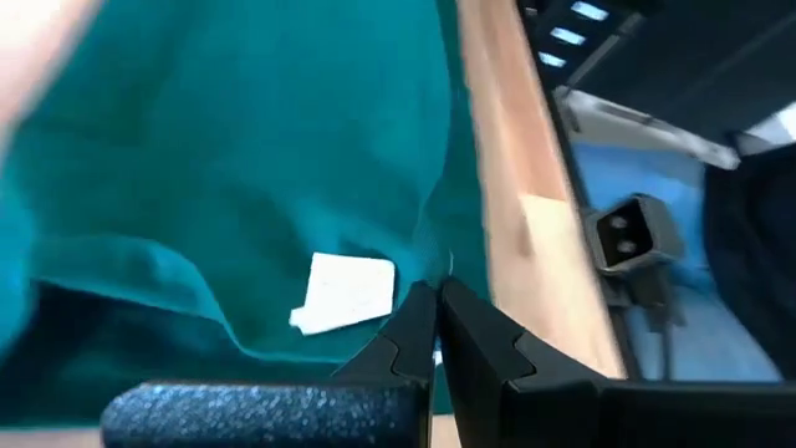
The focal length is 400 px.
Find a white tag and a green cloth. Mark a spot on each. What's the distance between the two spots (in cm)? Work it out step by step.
White tag: pixel (352, 280), depth ≈ 21.4 cm
Green cloth: pixel (244, 136), depth ≈ 23.1 cm
Offset in the image plane ≈ 10.3 cm
Depth offset = 23.1 - 21.4 = 1.7 cm
Distance = √(offset in the image plane² + depth offset²) = √(10.3² + 1.7²) = 10.4 cm
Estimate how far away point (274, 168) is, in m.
0.229
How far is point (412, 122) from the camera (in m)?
0.286
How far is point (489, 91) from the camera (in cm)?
35.1
